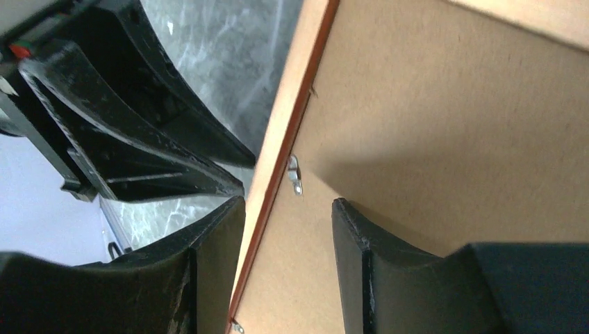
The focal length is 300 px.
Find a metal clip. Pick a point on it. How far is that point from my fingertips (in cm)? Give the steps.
Where the fingertips would meet: at (288, 203), depth ≈ 14.9 cm
Metal clip: at (293, 170), depth ≈ 17.4 cm
Ahead = object depth - fingertip depth = 17.4 - 14.9 = 2.5 cm
Right of the fingertips ≈ 0.2 cm
Down from the fingertips ≈ -1.6 cm
Distance = √(ahead² + right² + down²) = √(2.5² + 0.2² + (-1.6)²) = 3.0 cm
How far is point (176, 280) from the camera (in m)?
0.07
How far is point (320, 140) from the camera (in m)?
0.15
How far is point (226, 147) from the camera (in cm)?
20.1
